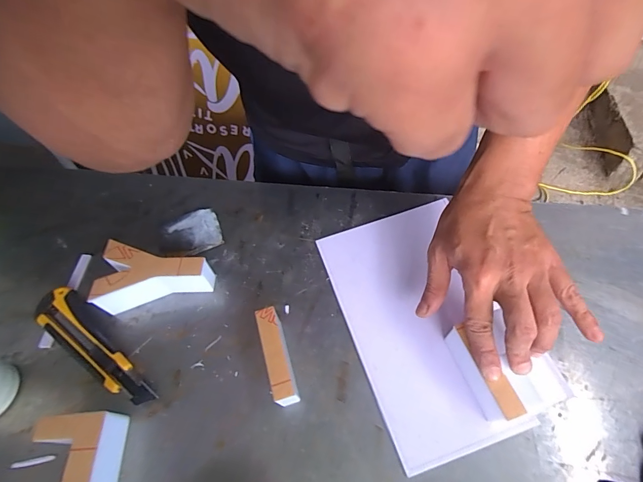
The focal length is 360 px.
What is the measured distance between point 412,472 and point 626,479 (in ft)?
0.559

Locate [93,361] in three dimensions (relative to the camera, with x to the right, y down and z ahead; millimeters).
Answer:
(-221, 117, 349)

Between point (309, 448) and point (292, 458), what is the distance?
1.7 centimetres

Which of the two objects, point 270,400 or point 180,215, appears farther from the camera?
point 180,215

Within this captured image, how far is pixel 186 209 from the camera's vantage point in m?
0.457

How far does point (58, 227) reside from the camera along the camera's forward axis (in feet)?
1.475

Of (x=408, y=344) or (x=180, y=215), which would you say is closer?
(x=408, y=344)

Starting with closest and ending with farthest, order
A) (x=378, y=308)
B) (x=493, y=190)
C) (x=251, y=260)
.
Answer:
(x=493, y=190)
(x=378, y=308)
(x=251, y=260)

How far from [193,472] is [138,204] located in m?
0.317

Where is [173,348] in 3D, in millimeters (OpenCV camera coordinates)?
(-152, 110, 369)

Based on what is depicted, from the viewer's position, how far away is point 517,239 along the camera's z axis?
0.951 feet

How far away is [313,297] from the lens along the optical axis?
1.272 feet

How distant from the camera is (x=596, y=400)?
1.059 feet

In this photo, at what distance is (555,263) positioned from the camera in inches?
11.43

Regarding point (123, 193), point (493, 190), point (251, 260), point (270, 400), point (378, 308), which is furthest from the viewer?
point (123, 193)

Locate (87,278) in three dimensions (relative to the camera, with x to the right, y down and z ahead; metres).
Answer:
(-0.272, 0.044, 0.419)

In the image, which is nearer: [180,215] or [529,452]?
[529,452]

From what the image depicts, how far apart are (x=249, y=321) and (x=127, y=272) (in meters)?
0.133

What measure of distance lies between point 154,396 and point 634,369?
44.6 cm

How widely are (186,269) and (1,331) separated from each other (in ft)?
0.738

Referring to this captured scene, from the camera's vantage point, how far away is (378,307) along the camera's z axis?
0.376 metres

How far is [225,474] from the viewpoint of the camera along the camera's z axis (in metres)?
0.310

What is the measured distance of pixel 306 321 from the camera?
37.5cm
